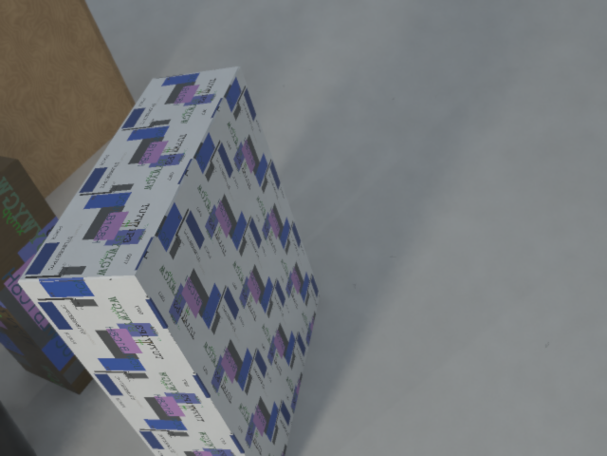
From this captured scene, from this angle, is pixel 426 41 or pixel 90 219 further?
pixel 426 41

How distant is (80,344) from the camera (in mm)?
320

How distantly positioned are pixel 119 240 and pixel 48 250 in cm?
3.7

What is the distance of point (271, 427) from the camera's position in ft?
1.353

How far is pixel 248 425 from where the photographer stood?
378 mm

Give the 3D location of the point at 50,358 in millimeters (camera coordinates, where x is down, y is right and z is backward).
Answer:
(98, -191, -487)

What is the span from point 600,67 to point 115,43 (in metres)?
0.744

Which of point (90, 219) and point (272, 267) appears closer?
point (90, 219)

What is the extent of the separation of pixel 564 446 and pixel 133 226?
0.286m

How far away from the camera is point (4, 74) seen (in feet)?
2.254

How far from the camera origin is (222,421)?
348mm

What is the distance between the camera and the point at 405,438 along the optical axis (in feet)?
1.379

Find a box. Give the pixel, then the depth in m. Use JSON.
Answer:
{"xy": [185, 274], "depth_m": 0.315}

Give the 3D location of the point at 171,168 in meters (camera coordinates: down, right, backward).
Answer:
(-0.030, -0.067, -0.329)

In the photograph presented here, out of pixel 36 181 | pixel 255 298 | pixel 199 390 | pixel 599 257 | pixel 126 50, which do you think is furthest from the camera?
pixel 126 50

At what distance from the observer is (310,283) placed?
20.02 inches

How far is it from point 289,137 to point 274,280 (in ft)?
1.043

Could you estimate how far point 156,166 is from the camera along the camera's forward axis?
0.334m
